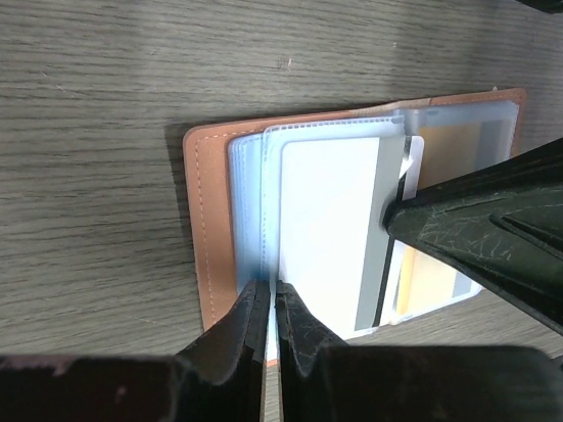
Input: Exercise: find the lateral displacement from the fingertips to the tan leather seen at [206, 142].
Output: left by 1.9 cm
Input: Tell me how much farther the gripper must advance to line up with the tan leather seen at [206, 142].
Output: approx. 2.1 cm
